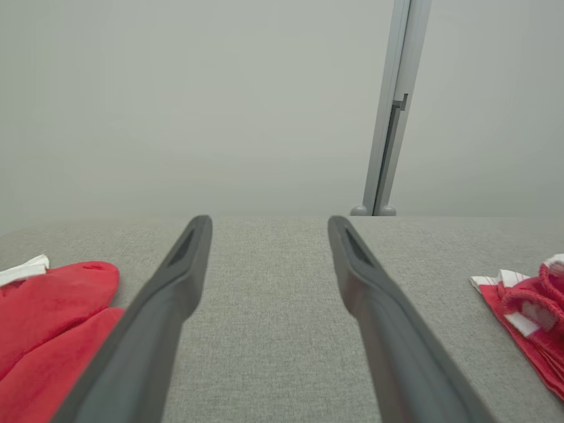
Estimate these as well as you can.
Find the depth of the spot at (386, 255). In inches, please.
13.2
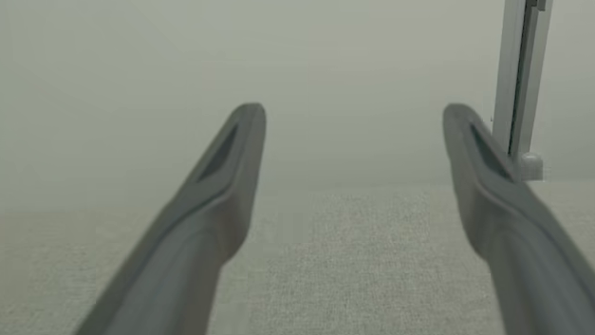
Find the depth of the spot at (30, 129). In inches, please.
29.2
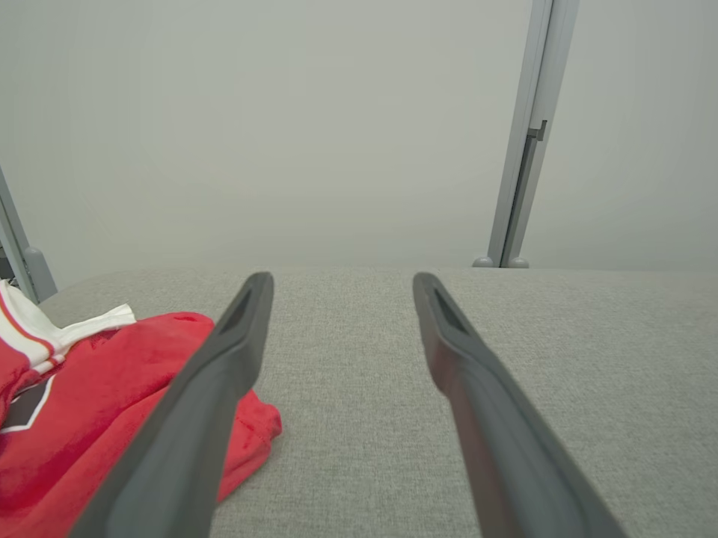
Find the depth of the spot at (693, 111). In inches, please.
23.1
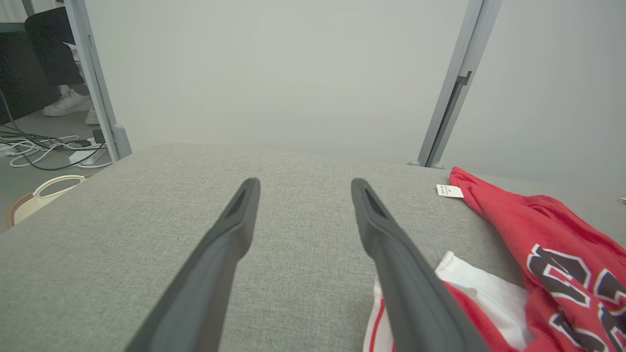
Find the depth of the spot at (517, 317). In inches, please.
7.1
